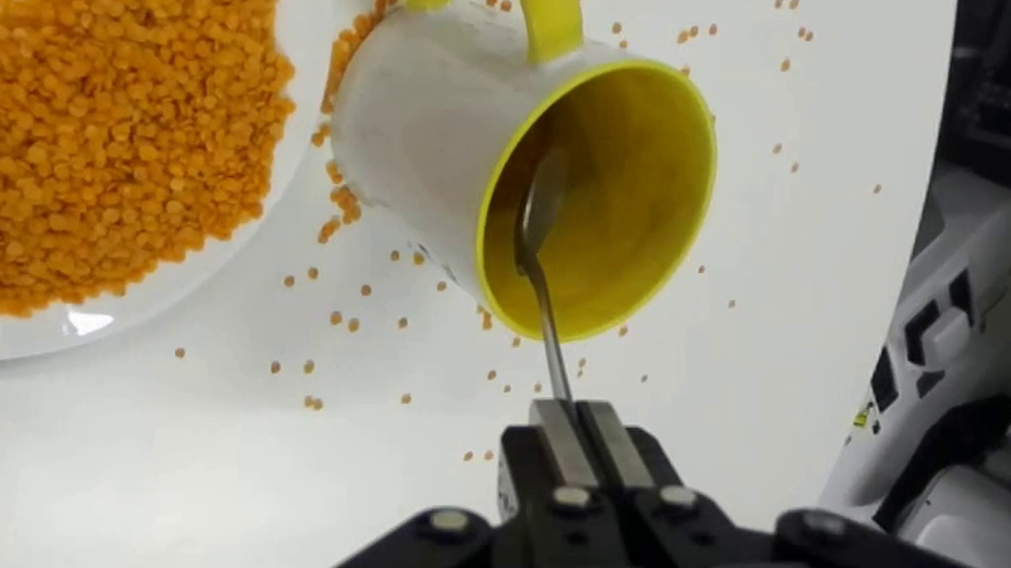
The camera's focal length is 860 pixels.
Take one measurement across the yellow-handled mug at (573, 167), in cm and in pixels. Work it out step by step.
Real size ≈ 11.8 cm
Edge pixels: (395, 11), (680, 261)
Size in pixels = sqrt((680 - 395)^2 + (261 - 11)^2) = 379 px
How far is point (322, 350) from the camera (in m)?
0.333
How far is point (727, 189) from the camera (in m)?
0.404
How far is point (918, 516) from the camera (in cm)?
155.6
